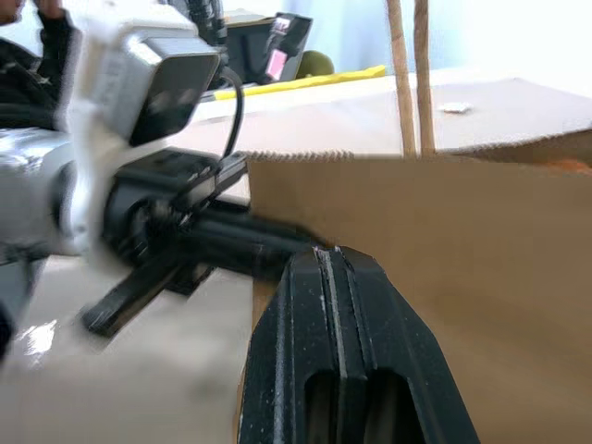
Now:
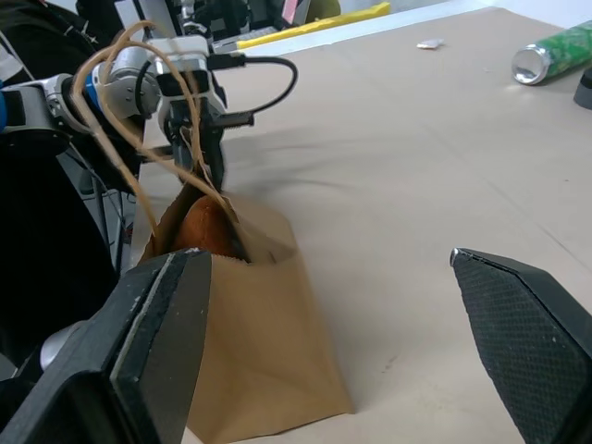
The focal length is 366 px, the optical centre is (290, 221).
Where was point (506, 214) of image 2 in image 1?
out of view
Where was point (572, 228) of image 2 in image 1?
out of view
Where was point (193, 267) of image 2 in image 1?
on the gripper
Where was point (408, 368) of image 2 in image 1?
out of view
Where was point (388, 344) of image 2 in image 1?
out of view
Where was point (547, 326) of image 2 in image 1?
on the gripper
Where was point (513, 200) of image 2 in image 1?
out of view
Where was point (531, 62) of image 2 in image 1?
out of view
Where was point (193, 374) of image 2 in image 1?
on the gripper
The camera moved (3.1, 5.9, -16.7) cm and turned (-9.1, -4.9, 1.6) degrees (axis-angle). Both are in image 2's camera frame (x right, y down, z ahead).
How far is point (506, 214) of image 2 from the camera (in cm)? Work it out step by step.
Match in image 1: out of view, so can't triangulate
Depth by eye ≈ 33.2 cm
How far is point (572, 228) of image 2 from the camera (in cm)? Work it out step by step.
Match in image 1: out of view, so can't triangulate
Depth by eye ≈ 30.6 cm
